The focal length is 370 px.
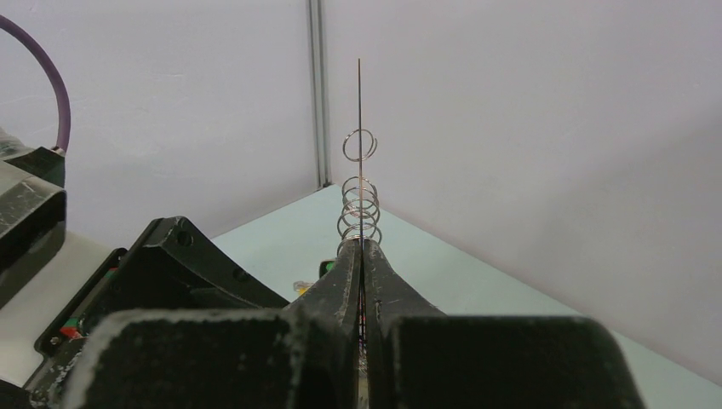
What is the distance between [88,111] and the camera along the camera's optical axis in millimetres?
610

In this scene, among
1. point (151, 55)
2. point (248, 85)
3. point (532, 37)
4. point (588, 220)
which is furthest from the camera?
point (248, 85)

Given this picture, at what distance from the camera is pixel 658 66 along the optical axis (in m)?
0.452

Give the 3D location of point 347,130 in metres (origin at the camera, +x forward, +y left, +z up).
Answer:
(0.909, 0.040, 0.186)

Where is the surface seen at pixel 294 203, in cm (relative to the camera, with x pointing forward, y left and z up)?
(93.1, 17.7, 0.7)

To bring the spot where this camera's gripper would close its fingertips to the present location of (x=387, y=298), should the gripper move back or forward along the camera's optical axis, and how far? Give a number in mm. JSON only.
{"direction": "back", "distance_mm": 63}

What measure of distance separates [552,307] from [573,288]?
4.9cm

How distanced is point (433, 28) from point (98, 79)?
22.75 inches

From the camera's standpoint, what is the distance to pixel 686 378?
1.751 feet

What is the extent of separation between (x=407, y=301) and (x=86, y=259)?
0.147m

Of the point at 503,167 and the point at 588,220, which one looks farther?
the point at 503,167

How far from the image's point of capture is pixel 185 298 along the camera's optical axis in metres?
0.167

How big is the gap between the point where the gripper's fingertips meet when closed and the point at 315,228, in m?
0.695

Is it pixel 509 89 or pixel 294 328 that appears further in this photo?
pixel 509 89

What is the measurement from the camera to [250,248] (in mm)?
774

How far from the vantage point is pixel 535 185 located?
62.0 cm

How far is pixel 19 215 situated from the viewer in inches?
4.44

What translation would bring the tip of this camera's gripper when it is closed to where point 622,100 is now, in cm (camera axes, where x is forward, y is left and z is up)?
(34.1, -35.1, 16.0)

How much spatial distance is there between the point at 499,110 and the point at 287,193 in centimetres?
59.0

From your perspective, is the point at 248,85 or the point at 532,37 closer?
the point at 532,37

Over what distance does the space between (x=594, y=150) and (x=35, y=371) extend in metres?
0.628

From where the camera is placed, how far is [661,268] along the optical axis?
0.529 m

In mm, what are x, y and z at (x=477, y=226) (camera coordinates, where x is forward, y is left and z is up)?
(736, -227, -41)

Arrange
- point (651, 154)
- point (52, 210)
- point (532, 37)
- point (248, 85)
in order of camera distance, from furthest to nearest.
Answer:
1. point (248, 85)
2. point (532, 37)
3. point (651, 154)
4. point (52, 210)

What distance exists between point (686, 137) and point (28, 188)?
62.4cm

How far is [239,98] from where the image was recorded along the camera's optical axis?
2.590 ft

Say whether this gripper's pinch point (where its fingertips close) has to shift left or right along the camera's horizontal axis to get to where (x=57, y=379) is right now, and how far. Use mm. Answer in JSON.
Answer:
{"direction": "left", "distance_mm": 104}
